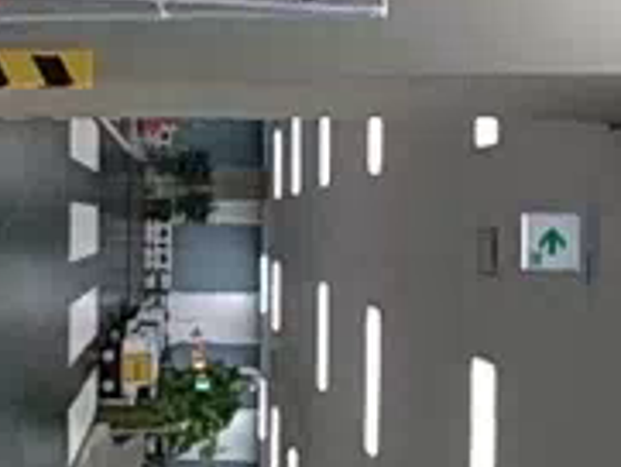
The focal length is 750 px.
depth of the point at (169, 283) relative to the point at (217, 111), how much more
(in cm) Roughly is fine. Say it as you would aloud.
nine hundred sixty-three centimetres
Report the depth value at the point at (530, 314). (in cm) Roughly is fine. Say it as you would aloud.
three hundred eighty centimetres
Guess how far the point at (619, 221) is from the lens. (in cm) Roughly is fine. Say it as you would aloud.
three hundred seven centimetres
